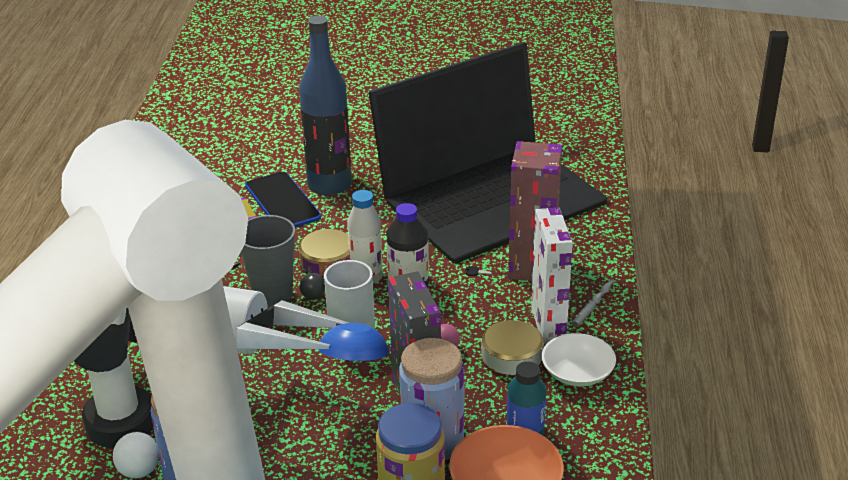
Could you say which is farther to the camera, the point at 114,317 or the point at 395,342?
the point at 395,342

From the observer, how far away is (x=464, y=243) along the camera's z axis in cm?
194.4

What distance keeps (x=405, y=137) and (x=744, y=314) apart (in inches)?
44.72

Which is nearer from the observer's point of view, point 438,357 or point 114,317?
point 114,317

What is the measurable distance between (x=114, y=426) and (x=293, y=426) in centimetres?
22.8

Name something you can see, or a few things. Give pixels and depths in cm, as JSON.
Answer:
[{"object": "ball", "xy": [136, 455], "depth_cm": 153.3}]

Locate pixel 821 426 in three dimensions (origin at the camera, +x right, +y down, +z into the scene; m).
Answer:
(0.802, 0.376, 2.520)

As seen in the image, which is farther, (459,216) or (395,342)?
(459,216)

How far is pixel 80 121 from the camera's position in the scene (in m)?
3.57

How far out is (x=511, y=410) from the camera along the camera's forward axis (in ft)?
5.20

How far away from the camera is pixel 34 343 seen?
958 mm

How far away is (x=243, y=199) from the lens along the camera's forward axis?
1993 mm

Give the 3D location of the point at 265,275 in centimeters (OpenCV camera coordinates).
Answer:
(-22.8, 5.1, 180.0)

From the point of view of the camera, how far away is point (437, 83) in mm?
2030

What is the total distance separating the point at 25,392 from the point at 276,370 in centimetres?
76.9

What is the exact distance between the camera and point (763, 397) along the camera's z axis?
2592 mm

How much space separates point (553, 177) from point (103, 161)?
88.8 centimetres

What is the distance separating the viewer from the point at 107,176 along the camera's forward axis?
3.227 ft
